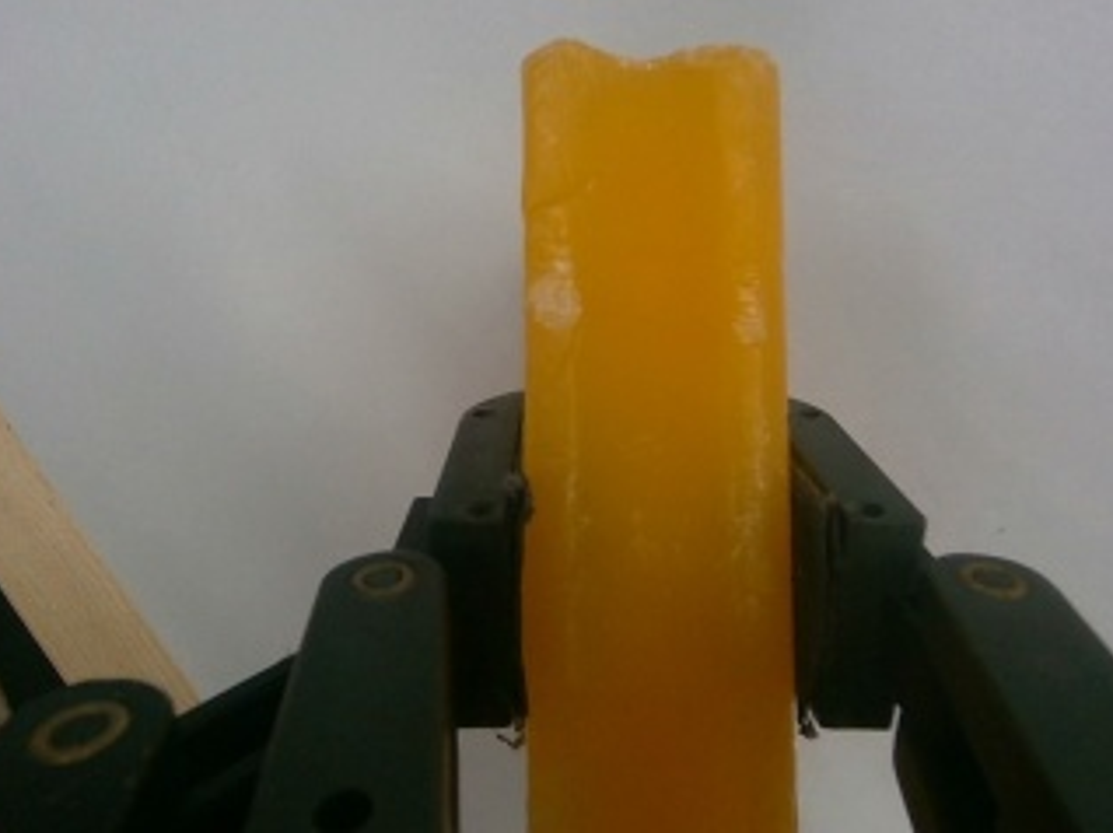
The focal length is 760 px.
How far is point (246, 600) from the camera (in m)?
0.17
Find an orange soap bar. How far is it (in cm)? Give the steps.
Position in the image: (656, 614)
Opposite edges: (523, 437), (785, 437)
Size in the image = 785 - 523 = 262 px
Actual size ≈ 2.9 cm
Depth = focal length × actual size / size in the image = 760 × 2.9 / 262 = 8.4 cm
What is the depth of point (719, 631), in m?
0.08
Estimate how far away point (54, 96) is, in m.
0.18
